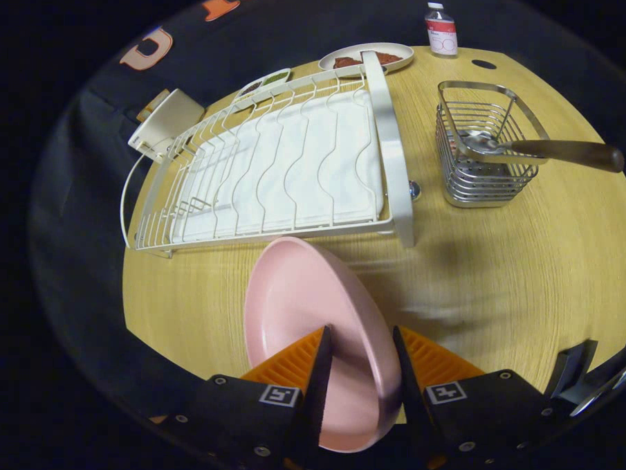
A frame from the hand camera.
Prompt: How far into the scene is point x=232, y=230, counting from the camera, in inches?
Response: 11.4

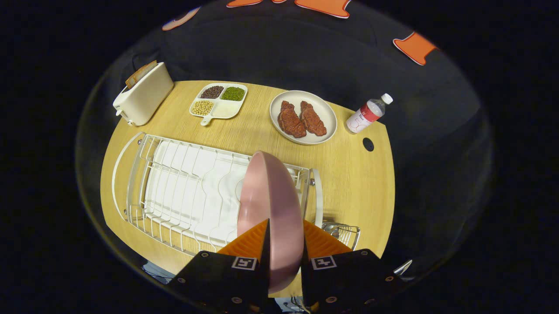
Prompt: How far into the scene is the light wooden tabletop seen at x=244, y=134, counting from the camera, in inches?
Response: 13.2

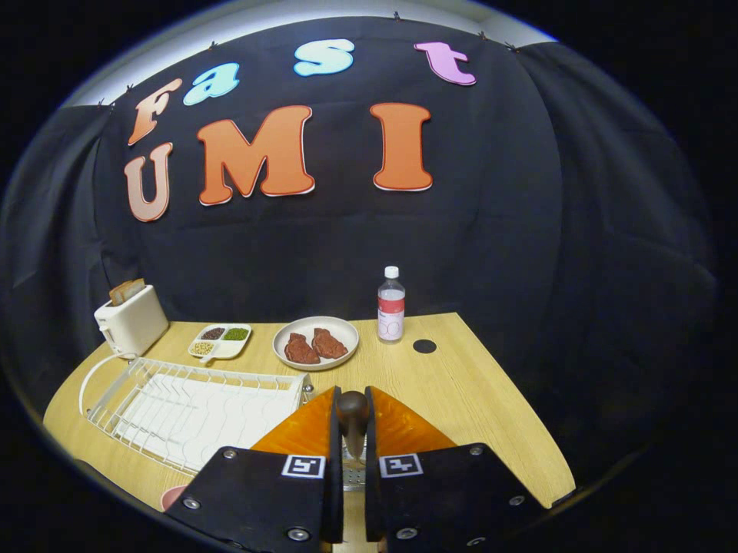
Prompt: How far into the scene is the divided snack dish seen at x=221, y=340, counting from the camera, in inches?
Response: 20.3

